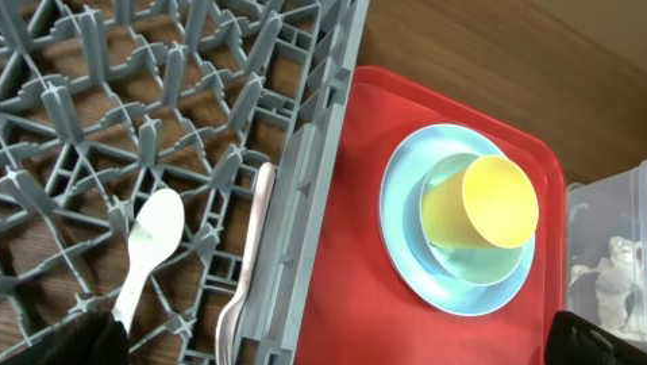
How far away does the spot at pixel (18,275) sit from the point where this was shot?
The depth is 28.8 centimeters.
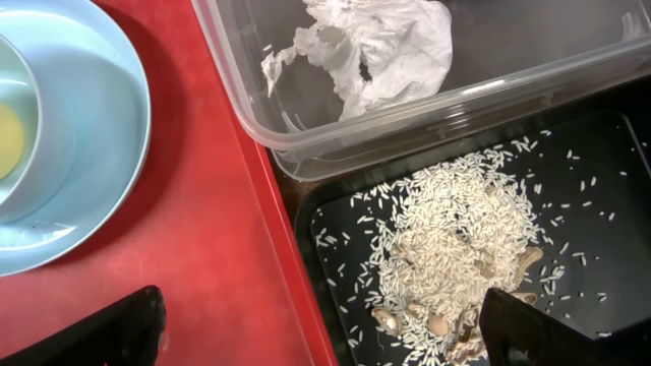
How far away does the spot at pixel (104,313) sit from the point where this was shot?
The depth is 7.3 centimeters.
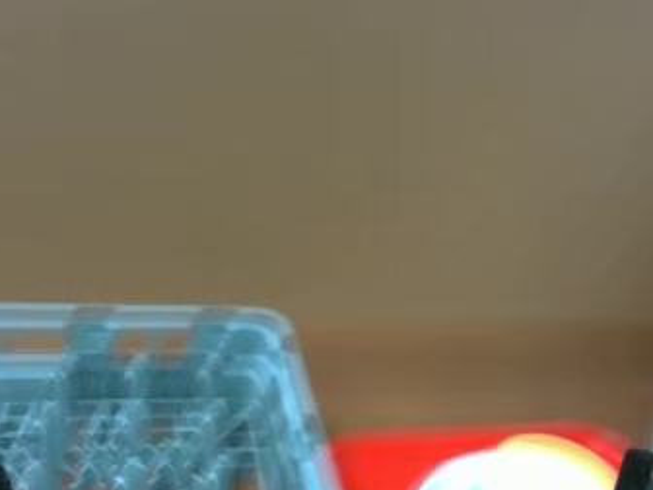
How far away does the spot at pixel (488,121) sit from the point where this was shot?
The depth is 65.0 centimeters.
